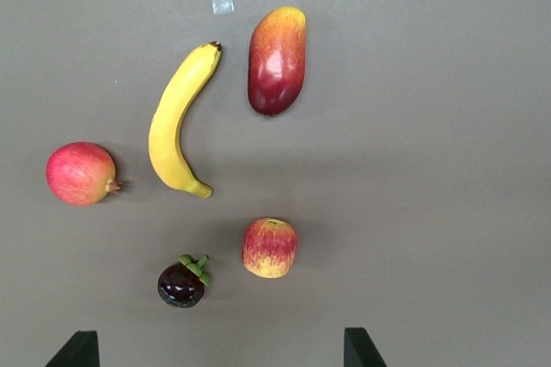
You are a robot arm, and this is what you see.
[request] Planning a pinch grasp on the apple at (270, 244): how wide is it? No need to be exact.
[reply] approximately 6 centimetres
